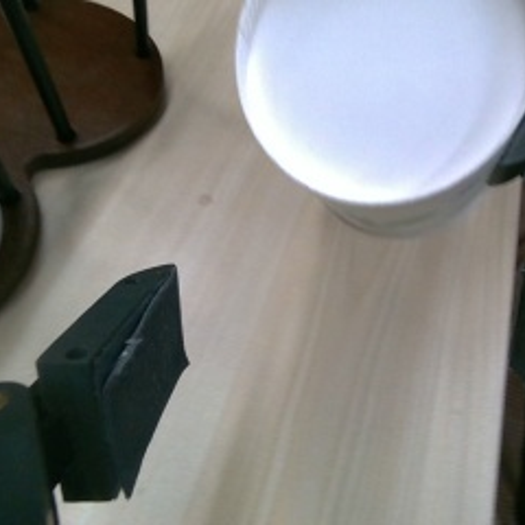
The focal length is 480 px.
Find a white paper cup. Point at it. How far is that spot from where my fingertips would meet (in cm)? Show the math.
Where the fingertips would meet: at (342, 294), depth ≈ 11.4 cm
White paper cup: at (388, 84), depth ≈ 8.3 cm
Forward = object depth - fingertip depth = 8.3 - 11.4 = -3.1 cm
Right of the fingertips ≈ 0.5 cm
Down from the fingertips ≈ -3.9 cm
Total distance = √(forward² + right² + down²) = √((-3.1)² + 0.5² + (-3.9)²) = 5.0 cm
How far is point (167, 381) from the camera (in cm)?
9.2
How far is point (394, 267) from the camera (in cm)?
21.9
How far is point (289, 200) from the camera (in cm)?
22.6
